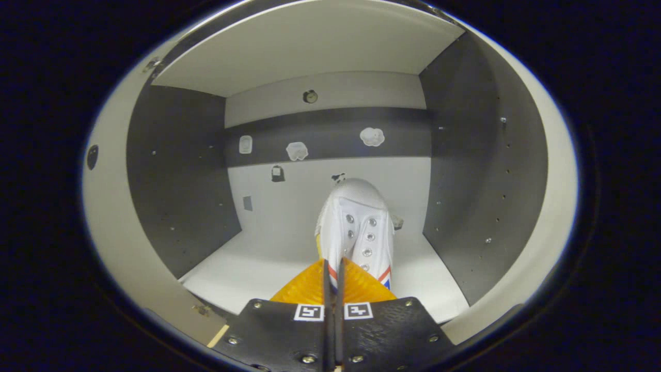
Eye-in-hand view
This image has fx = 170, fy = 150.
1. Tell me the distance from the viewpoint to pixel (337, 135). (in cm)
Close to 32.1 centimeters.
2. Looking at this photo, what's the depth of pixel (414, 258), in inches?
It's about 10.4 inches away.
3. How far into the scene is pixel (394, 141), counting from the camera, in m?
0.310 meters from the camera.
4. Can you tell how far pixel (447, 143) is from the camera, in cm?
Around 22.8 centimeters.
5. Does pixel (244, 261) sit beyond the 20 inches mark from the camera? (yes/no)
no
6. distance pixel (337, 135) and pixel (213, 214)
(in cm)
34.6 centimeters or so.
